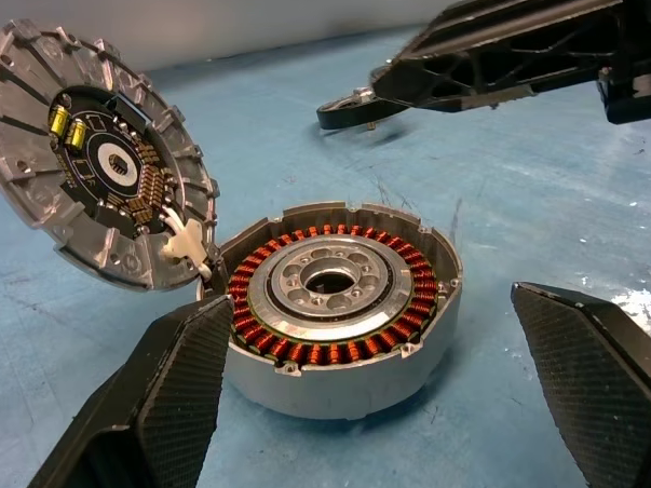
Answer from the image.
So which is further, the spot at (307, 460) or the spot at (219, 80)? Reply in plain English.
The spot at (219, 80) is further.
camera to the spot at (123, 236) distance pls
Answer in m. Reply in plain English.
Somewhere near 0.12 meters.
Distance between the spot at (72, 360) and the spot at (590, 159) please
Answer in m. Reply in plain English.
Roughly 0.31 meters in a straight line.
The spot at (590, 159) is how far from the camera (m)? Reply in plain English.
Around 0.28 meters.
From the camera, how far is the spot at (371, 165) (m)? Reply in plain English.
The depth is 0.28 meters.
In this picture, how far from the camera is the spot at (39, 108) (m)? Reply in plain English.
I'd say 0.11 meters.
how about the spot at (72, 360), is it farther than 0.2 meters from the camera
Reply YES or NO.
NO
